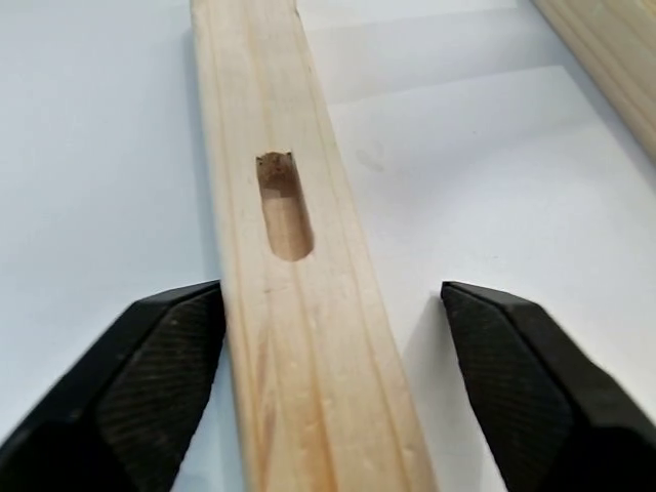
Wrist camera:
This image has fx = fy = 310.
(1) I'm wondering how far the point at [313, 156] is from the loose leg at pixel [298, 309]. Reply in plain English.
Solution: About 4.7 centimetres, straight-line.
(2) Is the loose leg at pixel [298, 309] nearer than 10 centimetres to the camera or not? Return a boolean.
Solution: True
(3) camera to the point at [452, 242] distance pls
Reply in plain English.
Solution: It's about 11.2 centimetres away.
